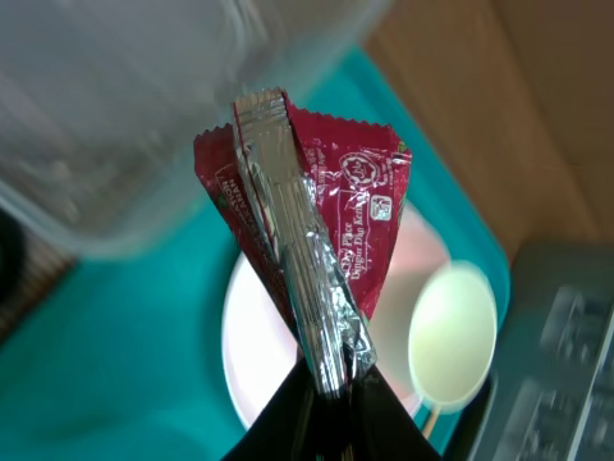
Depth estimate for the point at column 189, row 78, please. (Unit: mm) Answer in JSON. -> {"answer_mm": 239}
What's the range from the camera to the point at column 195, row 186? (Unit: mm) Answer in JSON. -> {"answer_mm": 235}
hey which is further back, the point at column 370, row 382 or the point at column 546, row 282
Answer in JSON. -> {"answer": "point at column 546, row 282"}
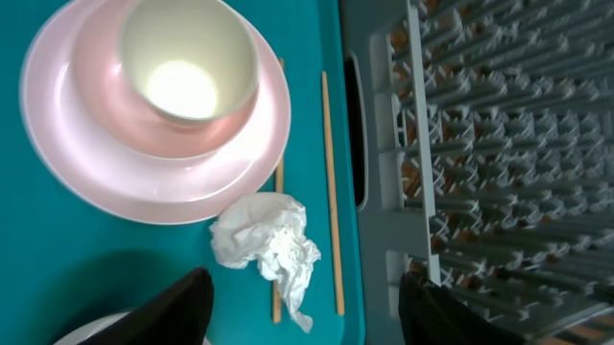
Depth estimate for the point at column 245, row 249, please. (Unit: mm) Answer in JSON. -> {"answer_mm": 227}
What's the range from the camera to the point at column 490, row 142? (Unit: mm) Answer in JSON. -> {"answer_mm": 372}
